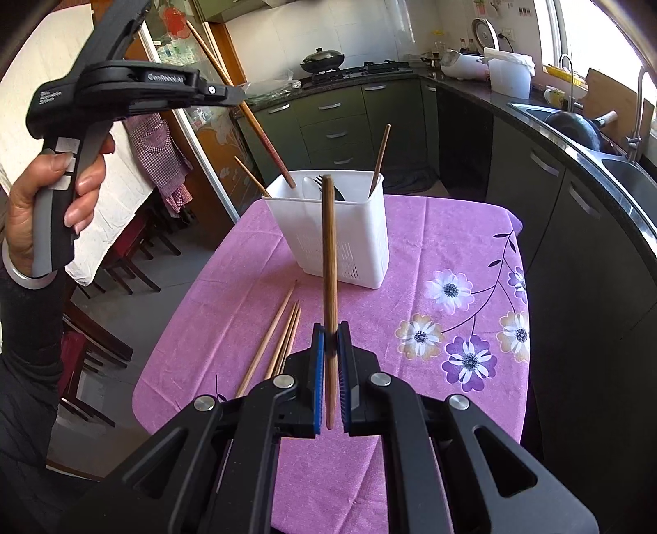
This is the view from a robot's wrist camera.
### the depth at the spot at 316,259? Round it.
approx. 37 centimetres

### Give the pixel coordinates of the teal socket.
not in the image

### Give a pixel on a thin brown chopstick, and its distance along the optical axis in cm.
379,160, 26 centimetres

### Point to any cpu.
not found

